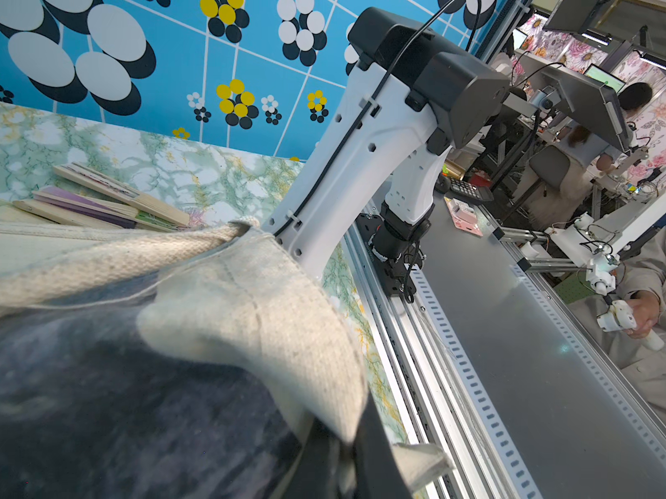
**Question:** Distance from camera: which is greater, the spot at (x=306, y=395) or the spot at (x=365, y=122)?
a) the spot at (x=365, y=122)
b) the spot at (x=306, y=395)
**Answer:** a) the spot at (x=365, y=122)

**Question:** Work out how far the spot at (x=563, y=385) is from the spot at (x=386, y=76).
a) 25.0 in
b) 11.7 in
**Answer:** a) 25.0 in

**Question:** depth from camera for the spot at (x=28, y=213)
a) 2.2 in
b) 7.5 in
c) 13.6 in
d) 4.1 in
**Answer:** c) 13.6 in

**Question:** Determine the distance from the spot at (x=389, y=42) to the spot at (x=352, y=122).
a) 11.5 in
b) 2.4 in
c) 5.3 in
**Answer:** b) 2.4 in

**Question:** How far is the spot at (x=386, y=76) from me, looking through this camera?
a) 10.5 in
b) 4.9 in
c) 7.2 in
**Answer:** c) 7.2 in

